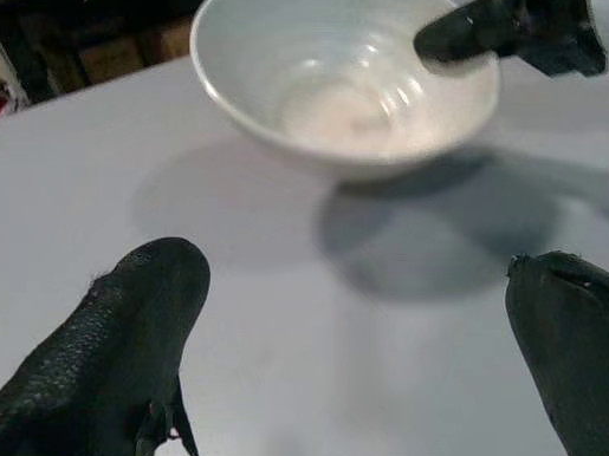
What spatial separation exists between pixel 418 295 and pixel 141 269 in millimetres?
194

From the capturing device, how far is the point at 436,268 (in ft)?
0.859

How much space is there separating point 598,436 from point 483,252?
20.5cm

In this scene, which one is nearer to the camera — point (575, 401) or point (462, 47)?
point (575, 401)

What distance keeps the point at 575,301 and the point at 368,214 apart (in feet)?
0.744

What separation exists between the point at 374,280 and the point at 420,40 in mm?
142

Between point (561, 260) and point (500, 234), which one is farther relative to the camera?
point (500, 234)

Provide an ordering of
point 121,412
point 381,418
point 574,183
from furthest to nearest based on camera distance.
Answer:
point 574,183 > point 381,418 > point 121,412

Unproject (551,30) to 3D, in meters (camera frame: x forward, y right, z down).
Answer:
(0.218, 0.114, -0.092)

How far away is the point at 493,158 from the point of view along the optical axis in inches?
13.01

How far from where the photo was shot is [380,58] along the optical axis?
1.055 ft

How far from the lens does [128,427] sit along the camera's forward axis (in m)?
0.066

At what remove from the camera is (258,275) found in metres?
0.271

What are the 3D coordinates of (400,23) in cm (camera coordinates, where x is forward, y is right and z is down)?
(31.3, 6.3, -13.5)

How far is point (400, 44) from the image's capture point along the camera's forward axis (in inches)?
12.45

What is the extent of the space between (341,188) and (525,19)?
14.8 cm

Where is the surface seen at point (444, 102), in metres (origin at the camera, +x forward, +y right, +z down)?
(0.284, 0.083, -0.075)

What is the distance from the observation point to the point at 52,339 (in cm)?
6.4

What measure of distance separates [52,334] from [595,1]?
0.236m

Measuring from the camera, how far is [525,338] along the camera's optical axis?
9.3 cm

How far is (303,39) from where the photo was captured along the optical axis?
12.39 inches

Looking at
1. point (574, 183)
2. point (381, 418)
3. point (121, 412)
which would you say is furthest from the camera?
point (574, 183)

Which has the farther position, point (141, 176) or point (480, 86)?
point (141, 176)
